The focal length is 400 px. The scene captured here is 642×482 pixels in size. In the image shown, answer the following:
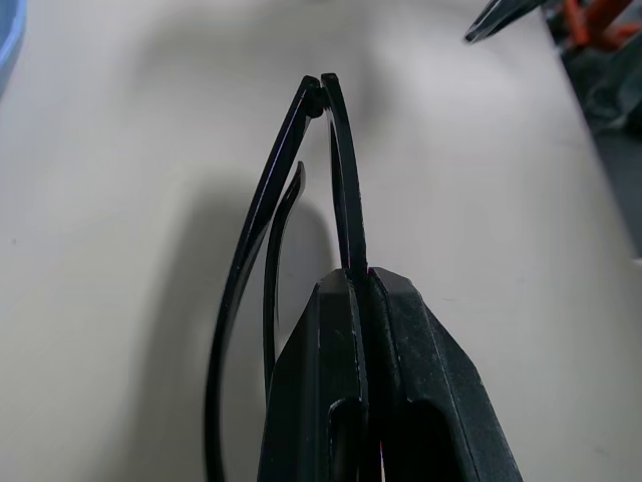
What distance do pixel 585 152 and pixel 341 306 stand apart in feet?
0.664

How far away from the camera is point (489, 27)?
11.9 centimetres

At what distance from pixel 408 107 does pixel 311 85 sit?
92mm

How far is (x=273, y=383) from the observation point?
64 mm

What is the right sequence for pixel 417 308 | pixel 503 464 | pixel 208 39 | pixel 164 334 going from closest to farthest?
1. pixel 503 464
2. pixel 417 308
3. pixel 164 334
4. pixel 208 39

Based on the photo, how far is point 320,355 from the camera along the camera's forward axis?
63 millimetres

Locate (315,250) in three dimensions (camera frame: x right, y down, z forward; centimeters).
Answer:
(-0.3, 0.2, 14.2)

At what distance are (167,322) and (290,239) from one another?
0.162 feet

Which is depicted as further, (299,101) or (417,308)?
(299,101)

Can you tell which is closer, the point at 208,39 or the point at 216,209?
the point at 216,209

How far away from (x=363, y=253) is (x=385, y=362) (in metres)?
0.032

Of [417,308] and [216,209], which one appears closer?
[417,308]

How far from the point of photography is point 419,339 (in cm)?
6.6

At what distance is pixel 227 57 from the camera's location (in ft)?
0.606

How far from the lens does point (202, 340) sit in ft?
0.396

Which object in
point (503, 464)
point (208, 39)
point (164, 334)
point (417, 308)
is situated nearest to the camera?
point (503, 464)

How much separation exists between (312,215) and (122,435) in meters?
0.091

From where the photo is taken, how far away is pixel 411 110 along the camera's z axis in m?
0.194

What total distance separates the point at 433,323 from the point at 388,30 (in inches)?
7.99

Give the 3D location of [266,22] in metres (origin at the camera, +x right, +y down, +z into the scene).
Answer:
(-0.029, -0.115, 0.204)

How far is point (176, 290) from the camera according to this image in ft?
0.417

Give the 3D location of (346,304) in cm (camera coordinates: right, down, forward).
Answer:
(0.4, 1.2, 7.5)

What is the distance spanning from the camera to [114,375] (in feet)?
0.369
